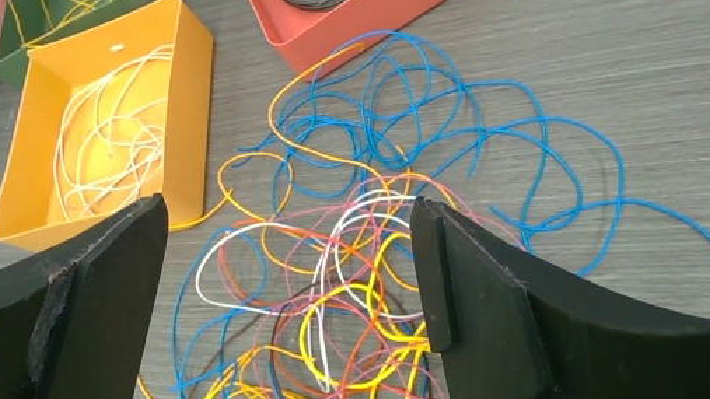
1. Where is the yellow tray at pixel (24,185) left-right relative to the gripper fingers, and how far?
left by 25.1 centimeters
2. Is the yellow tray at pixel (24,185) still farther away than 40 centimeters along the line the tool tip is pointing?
no
